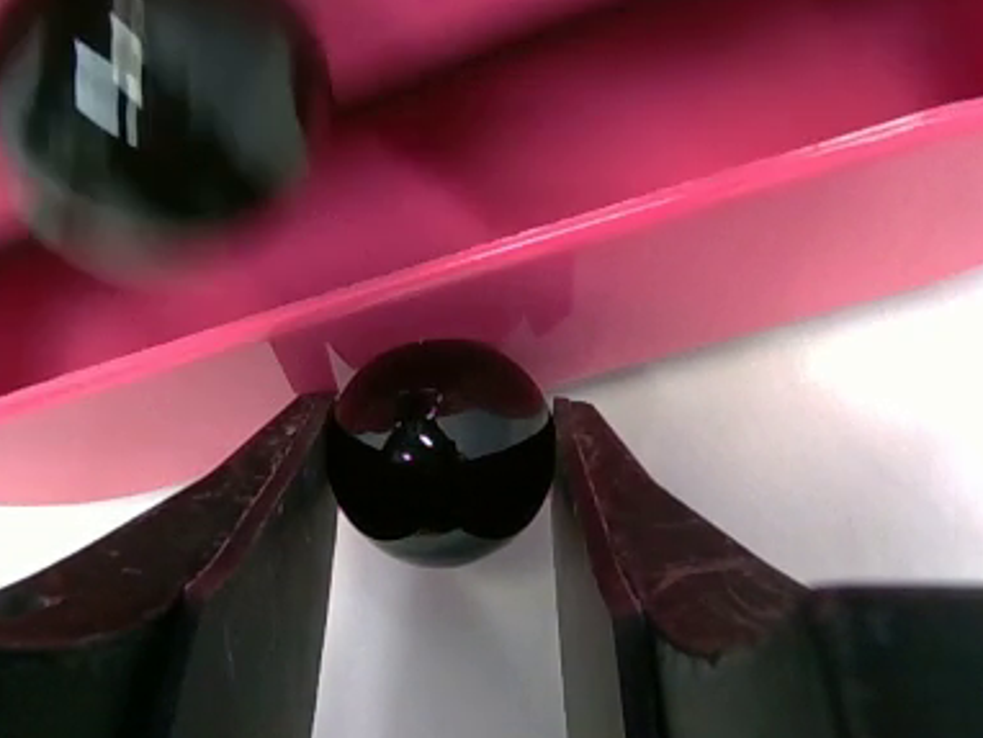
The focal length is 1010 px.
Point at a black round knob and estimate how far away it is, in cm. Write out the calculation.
Pixel: (441, 428)
Opposite edges: (441, 343), (441, 564)
Span in pixels = 564 - 343 = 221 px
Real span ≈ 2.9 cm
Depth = focal length · real span / span in pixels = 1010 · 2.9 / 221 = 13.3 cm
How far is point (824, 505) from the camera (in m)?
0.15
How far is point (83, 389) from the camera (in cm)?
13.9
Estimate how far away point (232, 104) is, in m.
0.09
